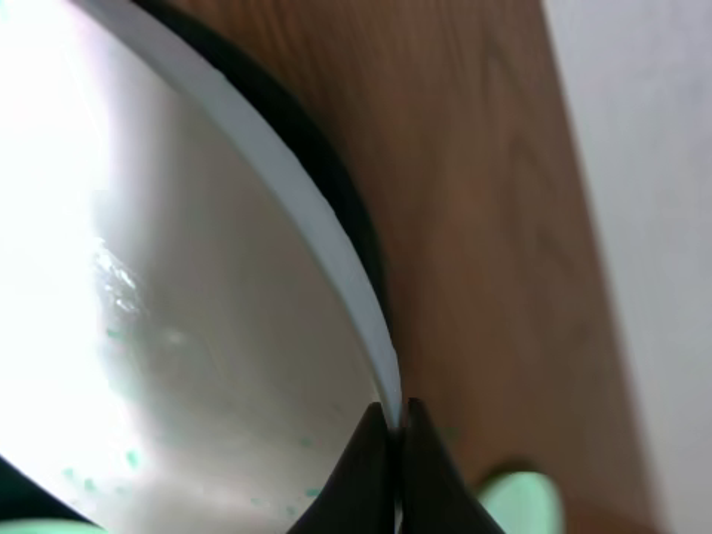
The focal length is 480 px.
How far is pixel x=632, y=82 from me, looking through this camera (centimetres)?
It's 42.0 cm away.

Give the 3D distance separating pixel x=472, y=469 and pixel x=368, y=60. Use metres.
About 0.348 m, straight-line.

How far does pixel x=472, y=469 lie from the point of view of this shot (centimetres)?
Maybe 42.2 cm.

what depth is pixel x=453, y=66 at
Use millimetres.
That's 373 mm.

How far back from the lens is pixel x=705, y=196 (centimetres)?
Pixel x=705, y=196 sits about 43.6 cm away.

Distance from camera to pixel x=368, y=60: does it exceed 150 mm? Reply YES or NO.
YES

